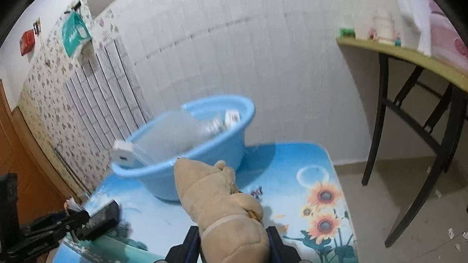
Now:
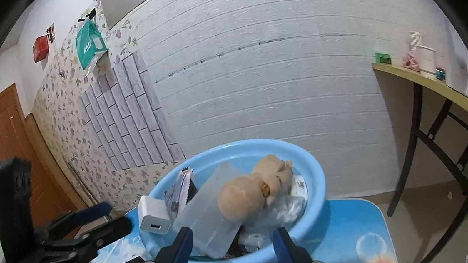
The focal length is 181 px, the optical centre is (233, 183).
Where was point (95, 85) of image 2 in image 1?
[80, 71]
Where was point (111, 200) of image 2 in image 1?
[95, 182]
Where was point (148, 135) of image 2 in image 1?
[128, 113]
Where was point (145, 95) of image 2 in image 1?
[125, 77]
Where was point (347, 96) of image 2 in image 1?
[312, 68]
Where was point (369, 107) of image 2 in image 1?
[335, 78]
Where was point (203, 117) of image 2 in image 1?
[178, 93]
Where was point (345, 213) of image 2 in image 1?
[289, 152]
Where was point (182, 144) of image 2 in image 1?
hidden
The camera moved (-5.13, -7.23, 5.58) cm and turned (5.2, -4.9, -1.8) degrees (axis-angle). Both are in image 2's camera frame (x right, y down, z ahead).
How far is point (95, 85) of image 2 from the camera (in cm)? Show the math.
In image 1: (80, 71)
Lens distortion: too large to triangulate
Depth by eye ≈ 65.6 cm
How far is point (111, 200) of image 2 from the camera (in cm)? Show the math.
In image 1: (95, 182)
Lens distortion: too large to triangulate
Depth by eye ≈ 130.9 cm
